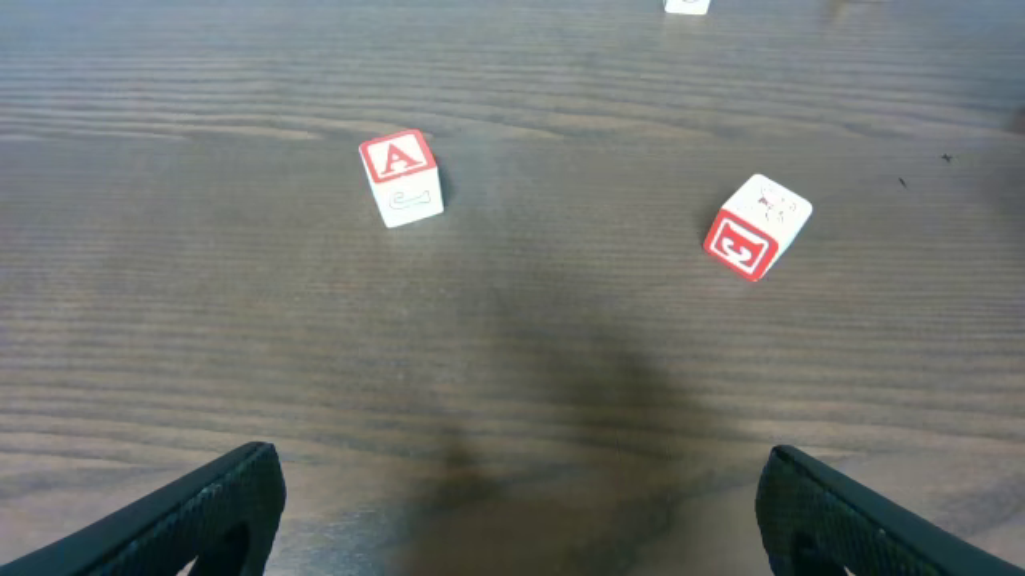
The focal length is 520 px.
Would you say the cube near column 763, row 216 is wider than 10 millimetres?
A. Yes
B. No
A. Yes
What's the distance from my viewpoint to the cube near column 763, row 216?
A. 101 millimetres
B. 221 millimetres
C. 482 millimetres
B. 221 millimetres
